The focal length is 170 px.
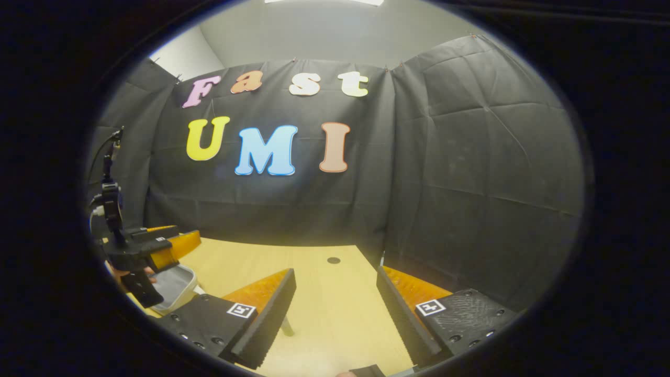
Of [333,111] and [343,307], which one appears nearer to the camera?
[343,307]

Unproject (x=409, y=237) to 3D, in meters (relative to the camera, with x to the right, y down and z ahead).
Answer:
(0.342, 0.236, 0.699)

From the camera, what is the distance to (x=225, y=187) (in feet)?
2.435

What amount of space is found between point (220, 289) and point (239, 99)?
104.2 cm

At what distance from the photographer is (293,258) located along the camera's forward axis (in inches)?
22.98

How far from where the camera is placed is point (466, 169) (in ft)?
1.505

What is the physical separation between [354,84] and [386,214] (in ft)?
2.936

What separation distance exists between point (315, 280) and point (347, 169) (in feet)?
1.982

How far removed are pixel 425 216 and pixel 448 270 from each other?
28.0cm

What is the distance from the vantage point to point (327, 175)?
833 mm

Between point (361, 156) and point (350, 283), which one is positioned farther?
point (361, 156)

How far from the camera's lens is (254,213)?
778 mm

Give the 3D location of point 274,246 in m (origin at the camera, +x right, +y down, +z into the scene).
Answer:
(-0.264, 0.264, 0.657)

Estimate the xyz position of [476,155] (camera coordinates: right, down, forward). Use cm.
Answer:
(48.5, -14.5, 41.3)

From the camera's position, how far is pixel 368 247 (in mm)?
891

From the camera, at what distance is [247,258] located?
53.1 cm

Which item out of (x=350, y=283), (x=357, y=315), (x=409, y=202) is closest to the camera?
(x=357, y=315)

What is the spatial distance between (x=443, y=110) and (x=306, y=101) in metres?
0.694

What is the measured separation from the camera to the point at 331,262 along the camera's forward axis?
0.585 metres

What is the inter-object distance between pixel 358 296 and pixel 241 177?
0.780m

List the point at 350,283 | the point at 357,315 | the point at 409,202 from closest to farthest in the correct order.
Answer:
the point at 357,315 < the point at 350,283 < the point at 409,202

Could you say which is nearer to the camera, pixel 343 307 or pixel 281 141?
pixel 343 307

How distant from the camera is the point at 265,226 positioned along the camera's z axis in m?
0.792
